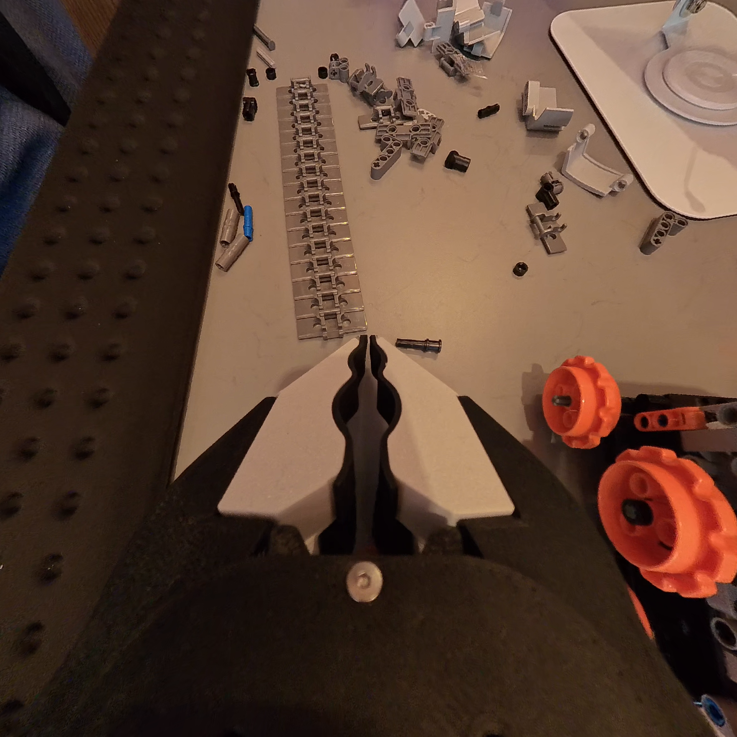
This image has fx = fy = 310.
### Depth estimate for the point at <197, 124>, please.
0.193 metres or so.

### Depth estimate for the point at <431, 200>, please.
0.203 metres or so.

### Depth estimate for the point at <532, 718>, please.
0.037 metres or so.

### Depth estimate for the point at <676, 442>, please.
0.114 metres or so.

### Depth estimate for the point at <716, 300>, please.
0.183 metres or so.

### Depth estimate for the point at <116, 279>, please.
0.156 metres or so.

